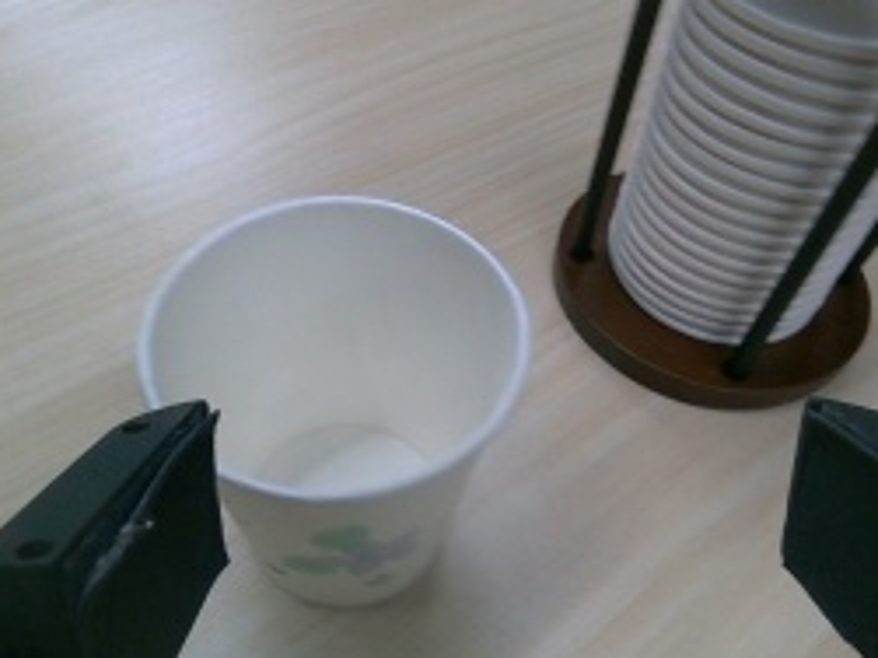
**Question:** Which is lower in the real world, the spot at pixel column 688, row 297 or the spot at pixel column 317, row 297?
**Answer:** The spot at pixel column 688, row 297.

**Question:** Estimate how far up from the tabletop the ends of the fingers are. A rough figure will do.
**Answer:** About 10 cm.

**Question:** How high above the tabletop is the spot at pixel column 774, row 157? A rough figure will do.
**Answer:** About 8 cm.

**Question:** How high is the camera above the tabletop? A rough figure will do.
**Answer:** About 19 cm.

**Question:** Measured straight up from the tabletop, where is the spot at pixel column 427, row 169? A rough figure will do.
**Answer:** About 0 cm.

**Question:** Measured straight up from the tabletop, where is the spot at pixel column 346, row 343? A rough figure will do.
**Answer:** About 3 cm.

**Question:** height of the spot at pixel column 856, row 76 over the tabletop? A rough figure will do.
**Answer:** About 10 cm.

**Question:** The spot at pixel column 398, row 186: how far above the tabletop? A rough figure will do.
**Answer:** About 0 cm.

